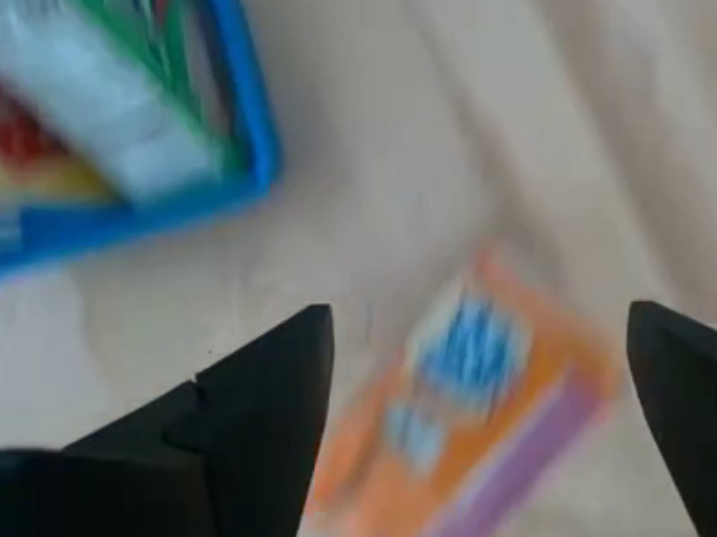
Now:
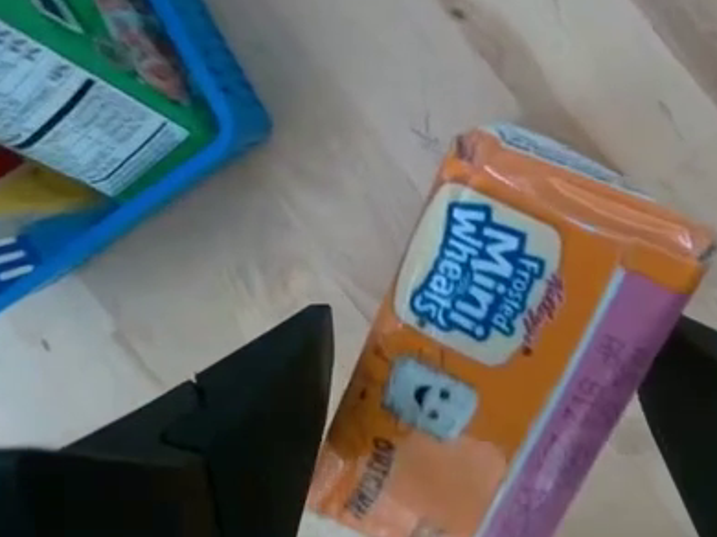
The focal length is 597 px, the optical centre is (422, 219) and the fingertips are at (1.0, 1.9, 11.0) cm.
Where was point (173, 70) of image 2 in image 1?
[225, 114]
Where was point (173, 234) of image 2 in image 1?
[170, 245]
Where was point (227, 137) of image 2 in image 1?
[260, 176]
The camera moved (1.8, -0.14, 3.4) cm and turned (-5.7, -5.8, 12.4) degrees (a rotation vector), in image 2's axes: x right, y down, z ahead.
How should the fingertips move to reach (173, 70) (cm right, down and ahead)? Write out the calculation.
Match in image 1: (225, 114)
Lens distortion: small
Without the rotation = (225, 114) rotated by (5.7, 5.8, -12.4) degrees = (263, 94)
Shift in x = 263 - 173 = 90 px
Pixels from centre = 263 - 422 = -159 px
Depth = (focal length * move right - pixels from centre * move ahead) / shift = (597 * 1.8 - (-159) * 3.4) / 90 = (1074.6 - (-540.6)) / 90 = 1615.2 / 90 = 17.9 cm
Right of the camera = (x - centre x) * depth / focal length = (173 - 422) * 17.9 / 597 = -7.5 cm
Down from the camera = (y - centre y) * depth / focal length = (70 - 219) * 17.9 / 597 = -4.5 cm
Offset = (right, down, depth) - fingertips = (-7.5, -4.5, 17.9) - (1.0, 1.9, 11.0) = (-8.5, -6.4, 6.9) cm
Between the fingers? no
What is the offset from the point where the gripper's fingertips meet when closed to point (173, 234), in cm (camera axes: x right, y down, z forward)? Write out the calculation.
Match in image 1: (170, 245)
Lens distortion: small
Without the rotation = (170, 245) rotated by (5.7, 5.8, -12.4) degrees = (243, 231)
Shift in x = 243 - 173 = 70 px
Pixels from centre = 243 - 422 = -179 px
Depth = (focal length * move right - pixels from centre * move ahead) / shift = (597 * 1.8 - (-179) * 3.4) / 70 = (1074.6 - (-608.6)) / 70 = 1683.2 / 70 = 24.0 cm
Right of the camera = (x - centre x) * depth / focal length = (173 - 422) * 24.0 / 597 = -10.0 cm
Down from the camera = (y - centre y) * depth / focal length = (234 - 219) * 24.0 / 597 = 0.6 cm
Offset = (right, down, depth) - fingertips = (-10.0, 0.6, 24.0) - (1.0, 1.9, 11.0) = (-11.0, -1.3, 13.0) cm
Between the fingers? no
